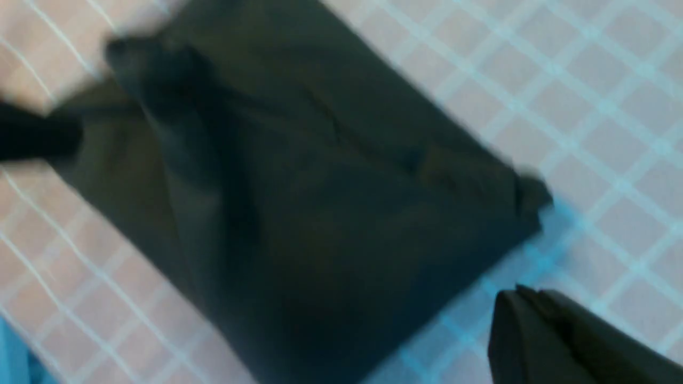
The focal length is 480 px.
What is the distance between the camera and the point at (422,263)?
33cm
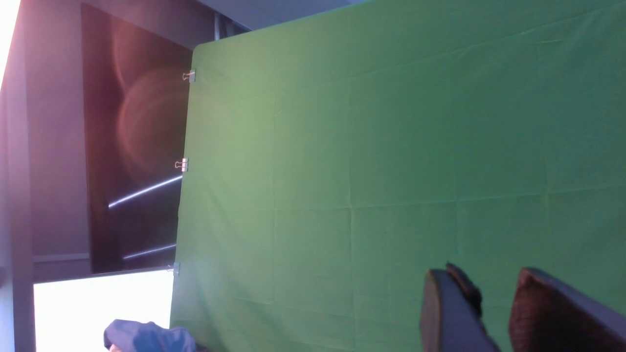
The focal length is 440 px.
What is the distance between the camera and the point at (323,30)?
83cm
